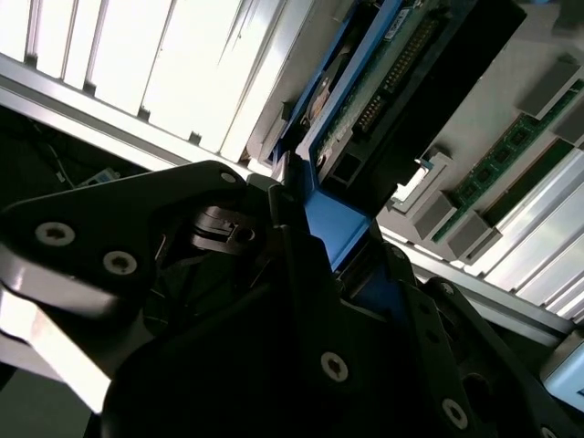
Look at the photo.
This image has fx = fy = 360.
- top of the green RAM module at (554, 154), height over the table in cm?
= 1.6
